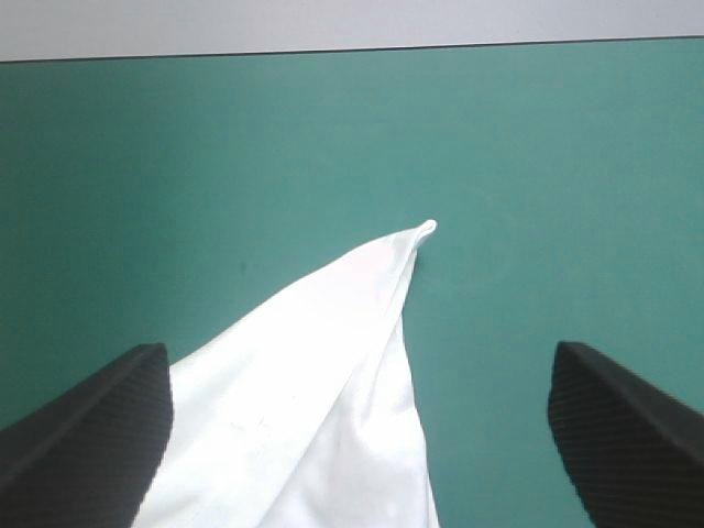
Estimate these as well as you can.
The distance between the lens and the spot at pixel [336, 221] is 290 mm.
Between the spot at pixel [594, 359] and the spot at pixel [382, 74], the lens is nearest to the spot at pixel [594, 359].
The spot at pixel [243, 201] and the spot at pixel [618, 151] sit about 216 mm from each other.
The spot at pixel [125, 196] appears at a camera distance of 293 mm.
From the look of it, the spot at pixel [243, 201] is 294 mm from the camera.
The distance from the spot at pixel [653, 107] to the spot at pixel [594, 359] is 283 mm.
The spot at pixel [618, 151] is at a depth of 317 mm.
The range from the camera to the spot at pixel [653, 107] is 333 mm.
